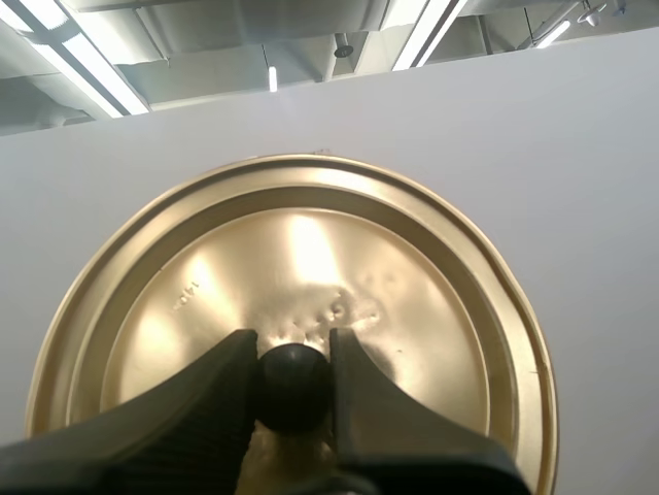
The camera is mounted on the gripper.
The depth of the spot at pixel (288, 43) is 2.924 metres.
Taking depth into account, the spot at pixel (411, 166) and the spot at pixel (288, 43) are 2.958 metres apart.
Relative to the camera, the spot at pixel (481, 184) sits at a depth of 0.369 metres.
The 3D distance between the spot at pixel (172, 133) and the spot at pixel (82, 196) comes to 0.089 metres.
The spot at pixel (172, 133) appears at a camera distance of 0.347 metres.
For the spot at pixel (631, 121) versus the spot at pixel (82, 196), closer to the camera is the spot at pixel (82, 196).
The spot at pixel (500, 202) and the spot at pixel (631, 121) are 0.169 metres apart.
